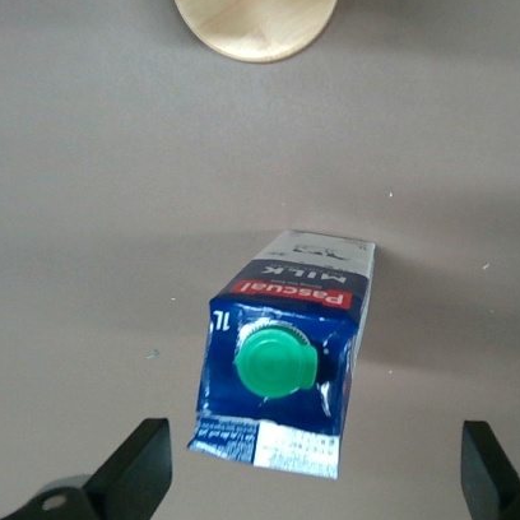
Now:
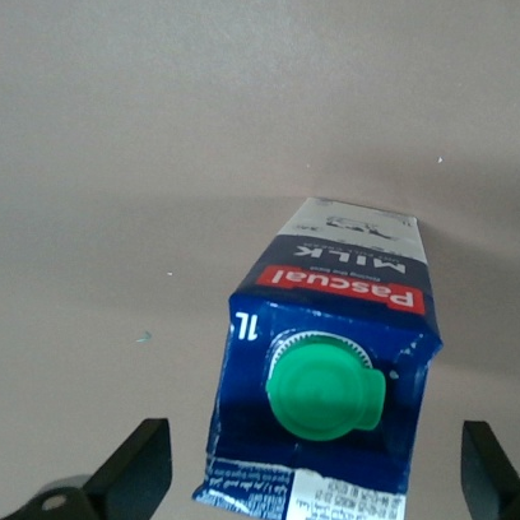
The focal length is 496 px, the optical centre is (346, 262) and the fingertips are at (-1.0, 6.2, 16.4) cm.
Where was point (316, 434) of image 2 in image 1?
[271, 393]
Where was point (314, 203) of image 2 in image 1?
[288, 234]
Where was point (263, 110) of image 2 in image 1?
[244, 161]
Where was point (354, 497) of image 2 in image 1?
[302, 440]
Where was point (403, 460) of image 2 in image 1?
[334, 411]
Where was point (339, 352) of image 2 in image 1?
[286, 335]
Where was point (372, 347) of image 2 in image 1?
[310, 332]
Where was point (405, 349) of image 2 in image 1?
[333, 333]
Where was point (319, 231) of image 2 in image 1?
[285, 255]
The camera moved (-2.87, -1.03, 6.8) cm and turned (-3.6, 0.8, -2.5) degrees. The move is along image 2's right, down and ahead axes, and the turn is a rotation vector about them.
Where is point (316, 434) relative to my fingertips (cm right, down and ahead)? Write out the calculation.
Match in image 1: (271, 393)
Lens distortion: small
Without the rotation = (271, 393) rotated by (3.6, -0.8, 2.5) degrees = (260, 357)
Shift in y = 357 - 434 = -77 px
Pixels from centre = 357 - 262 = 95 px
Depth = (focal length * move down - pixels from centre * move ahead) / shift = (496 * (-1.03) - 95 * 6.8) / (-77) = (-510.88 - 646) / (-77) = -1156.88 / (-77) = 15.0 cm
Right of the camera = (x - centre x) * depth / focal length = (316 - 346) * 15.0 / 496 = -0.9 cm
Down from the camera = (y - centre y) * depth / focal length = (434 - 262) * 15.0 / 496 = 5.2 cm
From the fingertips = (right, down, depth) - fingertips = (-0.9, 5.2, 15.0) - (-1.0, 6.2, 16.4) = (0.1, -1.0, -1.4) cm
Between the fingers? maybe
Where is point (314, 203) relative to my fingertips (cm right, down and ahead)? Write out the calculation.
Match in image 1: (288, 234)
Lens distortion: small
Without the rotation = (288, 234) rotated by (3.6, -0.8, 2.5) degrees = (283, 200)
Shift in x = 283 - 314 = -31 px
Pixels from centre = 283 - 346 = -63 px
Depth = (focal length * move right - pixels from centre * move ahead) / shift = (496 * (-2.87) - (-63) * 6.8) / (-31) = (-1423.52 - (-428.4)) / (-31) = -995.12 / (-31) = 32.1 cm
Right of the camera = (x - centre x) * depth / focal length = (314 - 346) * 32.1 / 496 = -2.1 cm
Down from the camera = (y - centre y) * depth / focal length = (203 - 262) * 32.1 / 496 = -3.8 cm
From the fingertips = (right, down, depth) - fingertips = (-2.1, -3.8, 32.1) - (-1.0, 6.2, 16.4) = (-1.1, -10.0, 15.7) cm
Between the fingers? no
